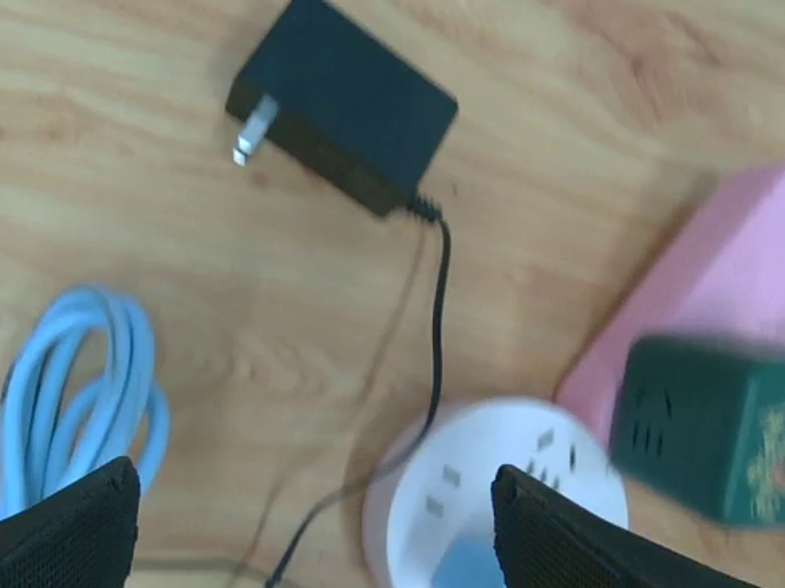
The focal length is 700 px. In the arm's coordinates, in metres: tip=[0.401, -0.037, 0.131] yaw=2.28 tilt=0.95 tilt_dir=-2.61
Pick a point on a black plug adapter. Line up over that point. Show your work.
Black plug adapter: at (328, 97)
Going straight down, the gripper lands at: (241, 458)
Error right in the picture ≈ 0.022 m
Error up in the picture ≈ 0.125 m
Picture right, in the arm's axes = (cos(yaw), sin(yaw)) = (cos(2.28), sin(2.28)) = (-0.651, 0.759)
Picture up, in the arm's axes = (-sin(yaw), cos(yaw)) = (-0.759, -0.651)
Move = error right × picture right + error up × picture up = 0.022 × (-0.651, 0.759) + 0.125 × (-0.759, -0.651) = (-0.109, -0.065) m
Target = tip + move = (0.401, -0.037) + (-0.109, -0.065) = (0.292, -0.102) m
Distance to move = √((-0.109)² + (-0.065)²) = 0.127 m
Lined up already (within 0.02 m)? 0.127 ≥ 0.02, so no
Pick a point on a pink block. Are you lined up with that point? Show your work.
Pink block: at (755, 277)
Going straight down, the gripper lands at: (241, 458)
Error right in the picture ≈ 0.192 m
Error up in the picture ≈ 0.073 m
Picture right, in the arm's axes = (cos(yaw), sin(yaw)) = (cos(2.28), sin(2.28)) = (-0.651, 0.759)
Picture up, in the arm's axes = (-sin(yaw), cos(yaw)) = (-0.759, -0.651)
Move = error right × picture right + error up × picture up = 0.192 × (-0.651, 0.759) + 0.073 × (-0.759, -0.651) = (-0.180, 0.098) m
Target = tip + move = (0.401, -0.037) + (-0.180, 0.098) = (0.221, 0.061) m
Distance to move = √((-0.180)² + 0.098²) = 0.205 m
Lined up (within 0.02 m)? 0.205 ≥ 0.02, so no
